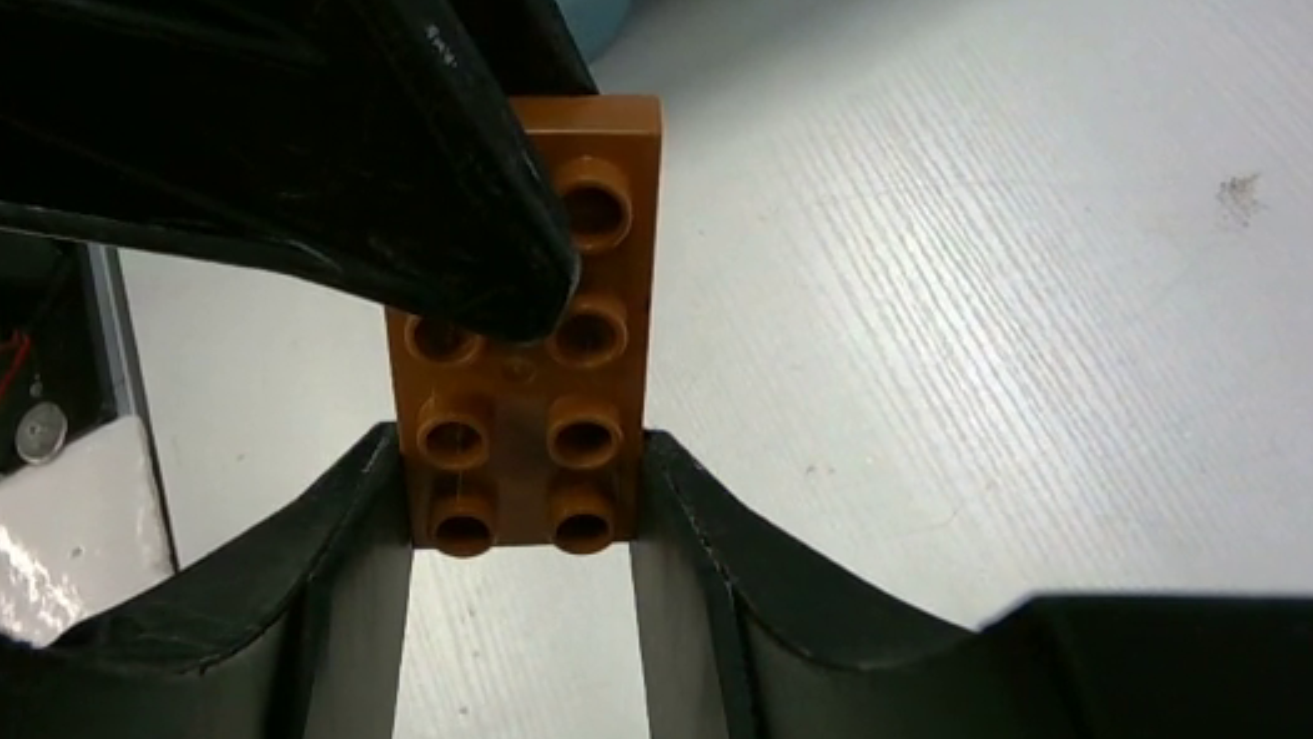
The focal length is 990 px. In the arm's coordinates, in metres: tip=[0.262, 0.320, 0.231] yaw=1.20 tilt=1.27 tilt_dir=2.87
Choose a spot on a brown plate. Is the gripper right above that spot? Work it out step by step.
Brown plate: pixel (592, 203)
Spot straight below the gripper: (521, 447)
Gap right in the image ~ 0.023 m
Gap up in the image ~ 0.015 m
Image right, in the arm's axes = (cos(yaw), sin(yaw)) = (cos(1.20), sin(1.20)) = (0.362, 0.932)
Image up, in the arm's axes = (-sin(yaw), cos(yaw)) = (-0.932, 0.362)
Move = gap right * image right + gap up * image up = 0.023 * (0.362, 0.932) + 0.015 * (-0.932, 0.362) = (-0.006, 0.027) m
Goal = tip + move = (0.262, 0.320) + (-0.006, 0.027) = (0.256, 0.347) m
Distance to move = sqrt((-0.006)**2 + 0.027**2) = 0.028 m
Lined up (within 0.02 m)? 0.028 >= 0.02, so no
